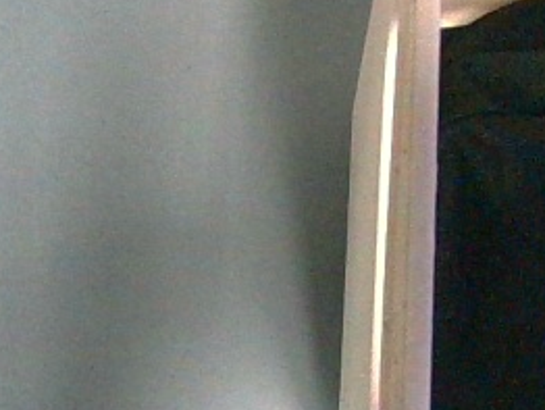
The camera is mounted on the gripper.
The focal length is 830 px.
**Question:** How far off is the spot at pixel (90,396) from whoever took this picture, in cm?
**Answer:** Close to 35.0 cm.

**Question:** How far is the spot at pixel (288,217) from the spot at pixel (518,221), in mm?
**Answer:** My estimate is 111 mm.

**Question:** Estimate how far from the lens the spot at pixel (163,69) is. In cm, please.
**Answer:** Its depth is about 37.6 cm.

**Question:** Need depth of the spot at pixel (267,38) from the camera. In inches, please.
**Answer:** I'd say 14.9 in.

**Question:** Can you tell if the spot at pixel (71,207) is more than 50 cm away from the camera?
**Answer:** no

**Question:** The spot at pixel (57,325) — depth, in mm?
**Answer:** 356 mm from the camera.

